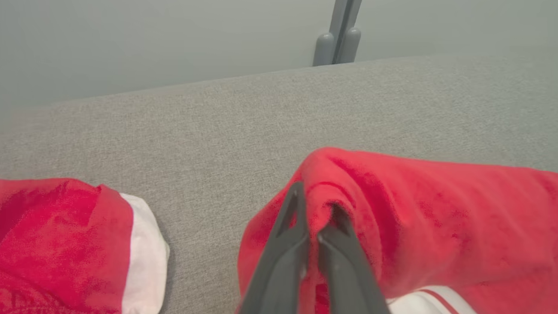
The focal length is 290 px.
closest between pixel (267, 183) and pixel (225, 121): pixel (267, 183)
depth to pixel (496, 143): 0.290 m
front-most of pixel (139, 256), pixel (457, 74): pixel (139, 256)
